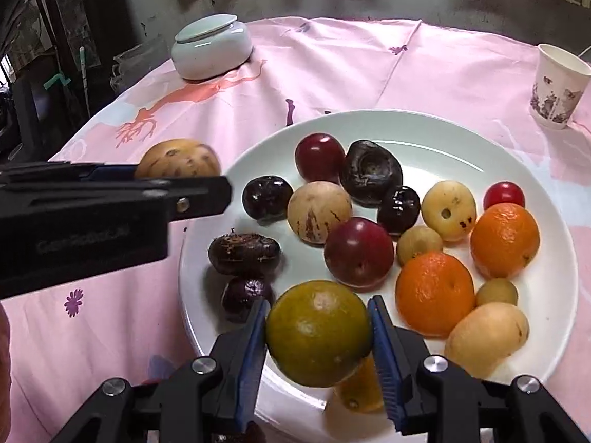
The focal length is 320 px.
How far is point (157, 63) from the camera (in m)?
0.917
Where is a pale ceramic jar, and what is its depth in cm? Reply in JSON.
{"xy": [215, 44], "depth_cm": 40.4}
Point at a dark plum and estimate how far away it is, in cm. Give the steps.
Pixel: (266, 197)
Opposite edges: (259, 220), (273, 175)
Span in the image = √((273 - 259)² + (220 - 175)²) = 47 px
Actual span ≈ 3.4 cm
Distance from the camera = focal length × actual span / span in the image = 320 × 3.4 / 47 = 23.1 cm
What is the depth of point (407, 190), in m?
0.201
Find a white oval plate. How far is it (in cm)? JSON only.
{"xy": [432, 148], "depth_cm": 24.6}
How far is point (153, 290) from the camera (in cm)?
21.0
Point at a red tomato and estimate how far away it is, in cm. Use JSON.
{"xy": [503, 192], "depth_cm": 18.5}
